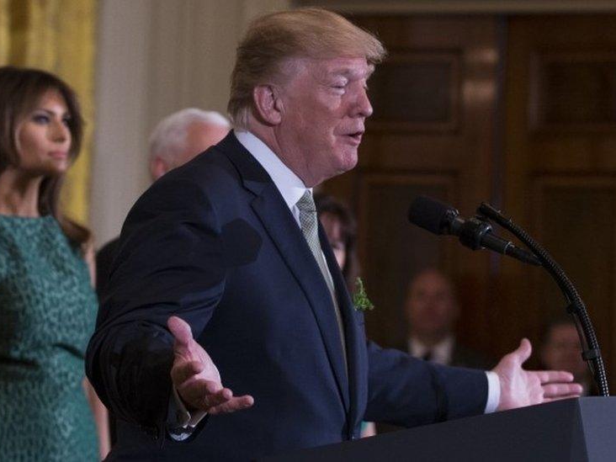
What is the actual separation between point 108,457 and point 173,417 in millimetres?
741

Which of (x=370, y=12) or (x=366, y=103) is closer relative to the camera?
(x=366, y=103)

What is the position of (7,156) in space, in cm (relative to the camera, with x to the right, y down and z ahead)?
(-76, -19, 615)

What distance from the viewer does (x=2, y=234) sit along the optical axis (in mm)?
6085

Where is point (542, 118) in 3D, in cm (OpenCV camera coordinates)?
(115, -55, 1194)

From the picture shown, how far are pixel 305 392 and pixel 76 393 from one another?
2.44m

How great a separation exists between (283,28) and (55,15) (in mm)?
5795

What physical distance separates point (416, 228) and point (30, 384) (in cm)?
623

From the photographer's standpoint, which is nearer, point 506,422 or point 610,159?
point 506,422

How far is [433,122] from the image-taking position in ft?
39.7

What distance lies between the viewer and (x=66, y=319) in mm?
6110

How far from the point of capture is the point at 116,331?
341cm

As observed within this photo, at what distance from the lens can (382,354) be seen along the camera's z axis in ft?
15.5

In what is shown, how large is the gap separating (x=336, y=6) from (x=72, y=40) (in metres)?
2.20

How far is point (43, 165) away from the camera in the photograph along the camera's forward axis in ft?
20.5

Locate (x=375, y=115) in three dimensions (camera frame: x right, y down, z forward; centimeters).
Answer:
(34, -57, 1210)

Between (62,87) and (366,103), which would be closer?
(366,103)

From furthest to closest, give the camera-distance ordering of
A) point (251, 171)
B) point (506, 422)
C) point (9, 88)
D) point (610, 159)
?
point (610, 159) > point (9, 88) > point (251, 171) > point (506, 422)

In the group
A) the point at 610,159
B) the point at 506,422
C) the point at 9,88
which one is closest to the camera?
the point at 506,422

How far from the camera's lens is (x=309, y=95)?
419cm

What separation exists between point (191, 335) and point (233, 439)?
2.13ft

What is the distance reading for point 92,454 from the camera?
20.4 ft

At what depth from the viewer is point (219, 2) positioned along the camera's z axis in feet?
37.2
